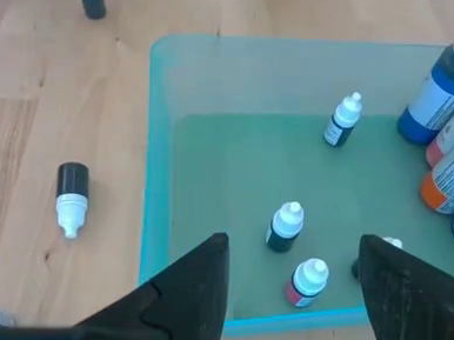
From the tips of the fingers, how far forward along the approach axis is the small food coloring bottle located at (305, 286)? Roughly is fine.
Approximately 3 inches.
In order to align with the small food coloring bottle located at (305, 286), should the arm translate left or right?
Right.
